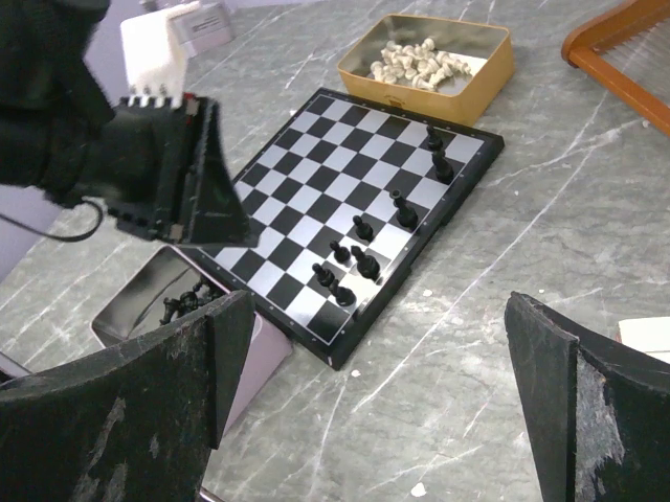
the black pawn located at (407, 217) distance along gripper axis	22.0 cm
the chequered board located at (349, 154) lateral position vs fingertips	Left: 4.9 cm
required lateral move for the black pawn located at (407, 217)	Right
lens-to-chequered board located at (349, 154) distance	52.0 cm
